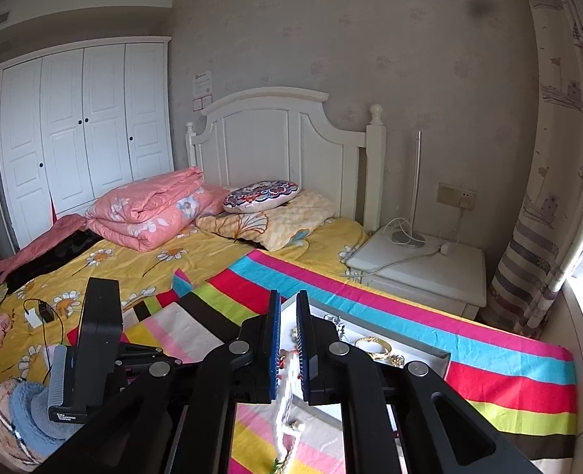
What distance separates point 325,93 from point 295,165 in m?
0.42

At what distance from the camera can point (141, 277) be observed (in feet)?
2.80

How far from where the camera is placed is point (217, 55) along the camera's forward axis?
55.66 inches

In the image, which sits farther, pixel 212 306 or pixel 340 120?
pixel 340 120

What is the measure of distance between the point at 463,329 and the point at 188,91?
2266 mm

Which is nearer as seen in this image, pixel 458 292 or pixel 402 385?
pixel 402 385

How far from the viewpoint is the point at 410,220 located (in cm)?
101.2

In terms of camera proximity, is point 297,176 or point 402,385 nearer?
point 402,385

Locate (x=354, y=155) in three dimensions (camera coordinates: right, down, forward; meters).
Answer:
(0.292, -0.372, 1.096)

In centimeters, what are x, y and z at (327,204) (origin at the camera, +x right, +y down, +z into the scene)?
(17.6, -15.9, 122.3)

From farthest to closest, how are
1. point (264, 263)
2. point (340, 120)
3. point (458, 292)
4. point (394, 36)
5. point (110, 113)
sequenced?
point (110, 113) > point (340, 120) > point (394, 36) > point (458, 292) > point (264, 263)

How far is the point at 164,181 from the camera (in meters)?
1.17

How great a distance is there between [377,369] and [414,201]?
102.7 centimetres

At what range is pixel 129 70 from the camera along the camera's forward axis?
1.52 m

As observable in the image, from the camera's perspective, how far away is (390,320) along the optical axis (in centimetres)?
41.3

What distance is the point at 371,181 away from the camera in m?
1.08

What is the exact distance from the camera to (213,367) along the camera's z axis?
65 millimetres

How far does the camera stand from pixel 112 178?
5.727 feet

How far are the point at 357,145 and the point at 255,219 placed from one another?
56.6 cm

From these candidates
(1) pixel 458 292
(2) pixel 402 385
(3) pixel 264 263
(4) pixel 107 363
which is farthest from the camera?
(1) pixel 458 292

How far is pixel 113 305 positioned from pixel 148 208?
104.1 cm

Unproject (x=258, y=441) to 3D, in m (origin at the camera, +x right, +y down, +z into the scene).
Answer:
(-0.038, 0.245, 0.228)

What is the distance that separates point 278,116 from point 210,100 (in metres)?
0.72
